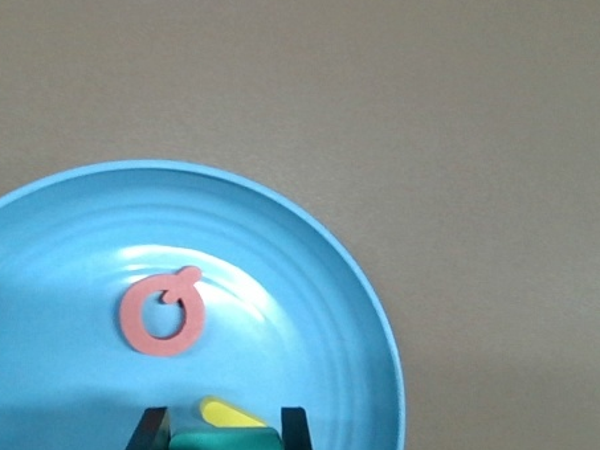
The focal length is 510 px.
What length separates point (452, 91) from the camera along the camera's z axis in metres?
0.25

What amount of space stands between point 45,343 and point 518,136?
0.23 meters

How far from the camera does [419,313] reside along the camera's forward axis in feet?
0.78

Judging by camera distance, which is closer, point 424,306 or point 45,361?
point 45,361

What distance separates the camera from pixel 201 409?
19.1 centimetres

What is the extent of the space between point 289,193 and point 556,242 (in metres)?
0.14

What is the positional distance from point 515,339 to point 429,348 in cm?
4.8

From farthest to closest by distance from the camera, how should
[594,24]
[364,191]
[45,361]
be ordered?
1. [594,24]
2. [364,191]
3. [45,361]

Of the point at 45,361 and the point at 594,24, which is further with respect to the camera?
the point at 594,24

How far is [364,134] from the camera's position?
0.774ft

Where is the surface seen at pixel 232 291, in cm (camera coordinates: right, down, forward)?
(-2.7, 2.7, 20.2)

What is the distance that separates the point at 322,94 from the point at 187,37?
63 mm

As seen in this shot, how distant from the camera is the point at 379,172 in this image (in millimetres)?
237

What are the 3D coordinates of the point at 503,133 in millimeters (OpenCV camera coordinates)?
(100, -45, 262)

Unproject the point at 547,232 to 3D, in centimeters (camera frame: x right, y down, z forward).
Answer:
(12.4, 0.4, 26.7)

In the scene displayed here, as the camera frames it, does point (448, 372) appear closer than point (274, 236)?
No

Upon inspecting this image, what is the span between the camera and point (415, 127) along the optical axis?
245mm

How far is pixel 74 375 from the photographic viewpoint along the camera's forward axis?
0.590ft

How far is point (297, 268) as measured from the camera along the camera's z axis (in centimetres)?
20.6

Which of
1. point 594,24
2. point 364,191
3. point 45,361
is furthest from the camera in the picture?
point 594,24

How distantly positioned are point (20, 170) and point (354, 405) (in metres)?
0.16

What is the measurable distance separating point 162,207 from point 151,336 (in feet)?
0.16

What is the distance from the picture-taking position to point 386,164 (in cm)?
23.8
